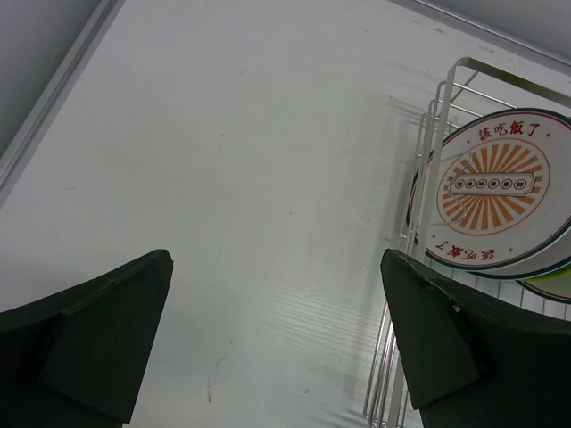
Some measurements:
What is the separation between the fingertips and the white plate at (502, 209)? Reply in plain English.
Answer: approx 0.275 m
